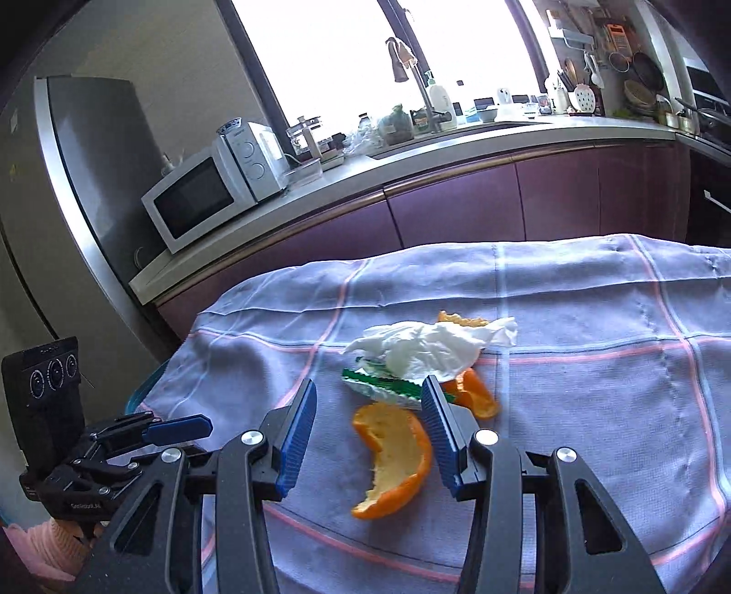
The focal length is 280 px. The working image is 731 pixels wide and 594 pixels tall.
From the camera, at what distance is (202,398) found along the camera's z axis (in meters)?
0.27

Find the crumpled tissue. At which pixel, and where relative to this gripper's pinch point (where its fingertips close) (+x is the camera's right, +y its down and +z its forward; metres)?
[429,349], offset (0.036, -0.017, 0.036)

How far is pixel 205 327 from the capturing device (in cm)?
37.9

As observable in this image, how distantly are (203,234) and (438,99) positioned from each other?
1.01m

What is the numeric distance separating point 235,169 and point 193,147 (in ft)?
1.69

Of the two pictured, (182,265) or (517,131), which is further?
(182,265)

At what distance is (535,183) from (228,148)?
0.85m

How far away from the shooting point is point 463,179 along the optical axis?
56.4cm

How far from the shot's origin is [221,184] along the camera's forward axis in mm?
678

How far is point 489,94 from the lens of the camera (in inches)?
33.07

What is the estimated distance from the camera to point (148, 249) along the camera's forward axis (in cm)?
72.1

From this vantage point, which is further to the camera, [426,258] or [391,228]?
[391,228]

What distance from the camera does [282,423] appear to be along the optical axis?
3.45 inches

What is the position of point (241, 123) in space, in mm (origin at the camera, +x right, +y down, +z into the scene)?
(-398, -613, 668)

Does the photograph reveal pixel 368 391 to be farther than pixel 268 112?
No

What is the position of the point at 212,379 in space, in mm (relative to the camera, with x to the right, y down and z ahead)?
(-186, 76, 296)

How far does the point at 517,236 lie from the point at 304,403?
73.7 cm

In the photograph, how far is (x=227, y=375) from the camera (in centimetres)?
28.9

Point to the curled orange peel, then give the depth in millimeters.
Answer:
[394, 461], 139 millimeters
